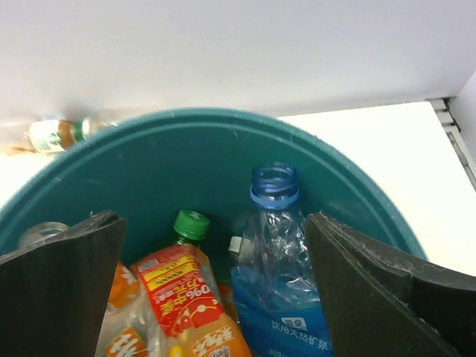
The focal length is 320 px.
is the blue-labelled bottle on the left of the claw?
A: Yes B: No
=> B: No
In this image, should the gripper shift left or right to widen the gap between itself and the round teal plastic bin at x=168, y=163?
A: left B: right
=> B: right
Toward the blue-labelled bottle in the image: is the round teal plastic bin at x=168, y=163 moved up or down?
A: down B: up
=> A: down
